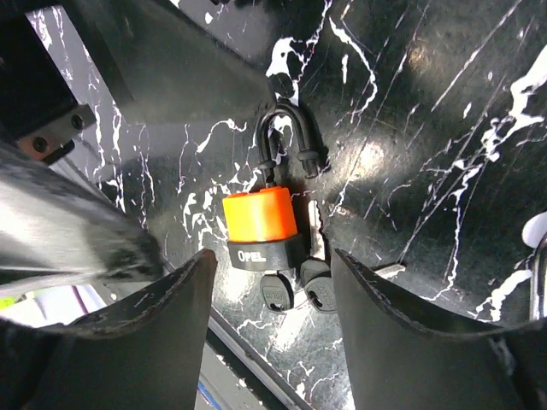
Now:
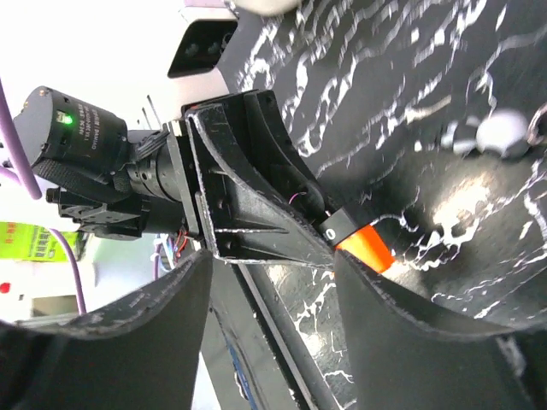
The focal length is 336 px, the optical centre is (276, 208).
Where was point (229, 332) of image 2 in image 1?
hidden
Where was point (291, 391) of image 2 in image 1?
[220, 357]
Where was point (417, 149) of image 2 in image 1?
[208, 21]
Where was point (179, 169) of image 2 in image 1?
out of view
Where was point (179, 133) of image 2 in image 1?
out of view
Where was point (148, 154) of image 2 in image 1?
out of view
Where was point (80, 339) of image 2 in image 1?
on the gripper
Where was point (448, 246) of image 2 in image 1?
[281, 131]
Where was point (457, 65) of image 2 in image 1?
out of view
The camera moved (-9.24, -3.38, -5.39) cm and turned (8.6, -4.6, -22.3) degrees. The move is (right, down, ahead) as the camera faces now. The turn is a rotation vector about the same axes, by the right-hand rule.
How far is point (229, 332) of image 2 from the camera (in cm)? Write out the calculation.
Same point in image 1: hidden, so can't triangulate
Depth by eye ~ 39.6 cm
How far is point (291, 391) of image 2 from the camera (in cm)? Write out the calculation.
Same point in image 1: (220, 357)
Lens distortion: small
With the camera's turn undone = (220, 357) rotated by (-8.6, 4.6, 22.3) degrees = (178, 387)
Disparity in x = 178 - 291 = -113 px
Pixels from centre = 178 - 276 = -98 px
Depth = (focal length * move right - pixels from centre * move ahead) / disparity = (336 * (-9.24) - (-98) * (-5.39)) / (-113) = (-3104.64 - 528.22) / (-113) = -3632.86 / (-113) = 32.1 cm
